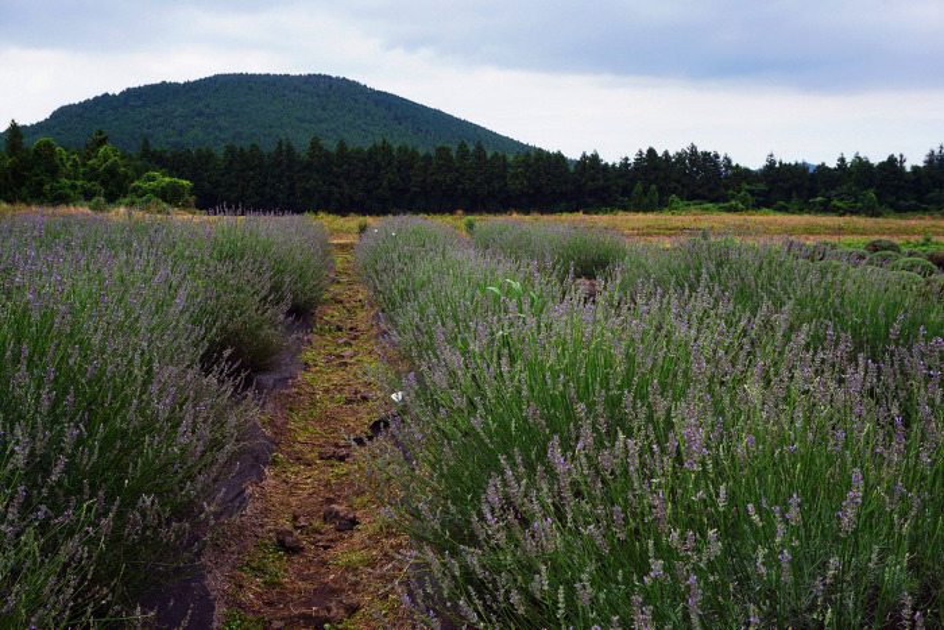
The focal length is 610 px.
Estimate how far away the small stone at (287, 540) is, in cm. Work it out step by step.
Edges: (274, 530), (303, 548)
Actual size ≈ 17.7 cm
Size in the image = √((303 - 274)² + (548 - 530)²) = 34 px
Distance from the camera = focal length · actual size / size in the image = 610 · 17.7 / 34 = 317.6 cm
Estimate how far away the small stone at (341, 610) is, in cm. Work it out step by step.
Edges: (327, 622), (357, 600)
Actual size ≈ 16.2 cm
Size in the image = √((357 - 327)² + (622 - 600)²) = 37 px
Distance from the camera = focal length · actual size / size in the image = 610 · 16.2 / 37 = 267.1 cm
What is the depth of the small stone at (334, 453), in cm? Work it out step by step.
Edges: (318, 452), (350, 455)
Actual size ≈ 22.0 cm
Size in the image = √((350 - 318)² + (455 - 452)²) = 32 px
Distance from the camera = focal length · actual size / size in the image = 610 · 22.0 / 32 = 419.4 cm
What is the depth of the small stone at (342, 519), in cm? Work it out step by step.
Edges: (322, 518), (357, 518)
Actual size ≈ 19.3 cm
Size in the image = 357 - 322 = 35 px
Distance from the camera = focal length · actual size / size in the image = 610 · 19.3 / 35 = 336.4 cm
